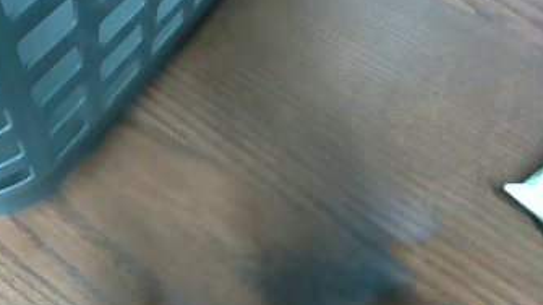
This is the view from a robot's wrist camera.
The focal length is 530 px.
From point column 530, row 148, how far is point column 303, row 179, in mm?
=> Roughly 126 mm.
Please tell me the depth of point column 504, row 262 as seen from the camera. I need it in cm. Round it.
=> Roughly 27 cm.
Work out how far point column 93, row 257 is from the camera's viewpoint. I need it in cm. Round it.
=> Roughly 23 cm.
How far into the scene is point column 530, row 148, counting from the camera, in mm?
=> Roughly 303 mm.
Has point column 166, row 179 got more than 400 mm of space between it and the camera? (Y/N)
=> N.
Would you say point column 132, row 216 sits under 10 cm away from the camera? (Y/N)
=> N.
